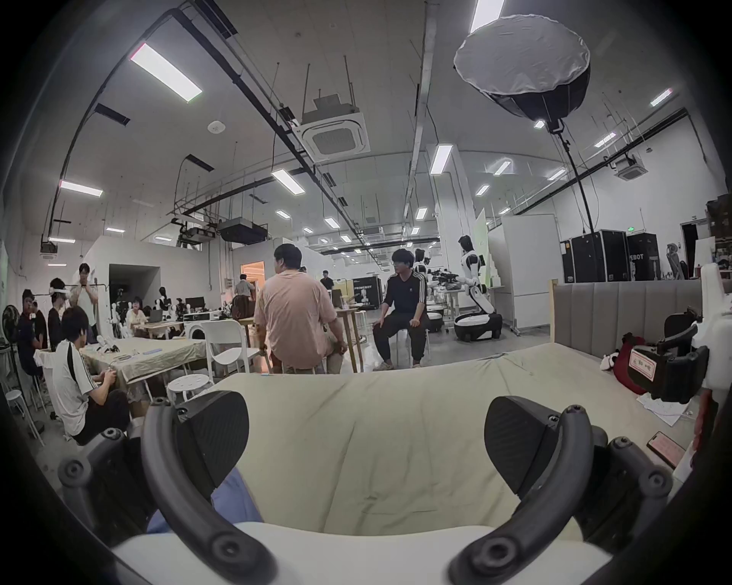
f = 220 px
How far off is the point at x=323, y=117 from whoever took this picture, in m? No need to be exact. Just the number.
2.33
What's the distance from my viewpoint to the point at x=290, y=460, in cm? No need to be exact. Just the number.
45
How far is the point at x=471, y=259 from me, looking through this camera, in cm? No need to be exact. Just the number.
281
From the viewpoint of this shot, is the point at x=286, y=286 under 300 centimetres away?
yes
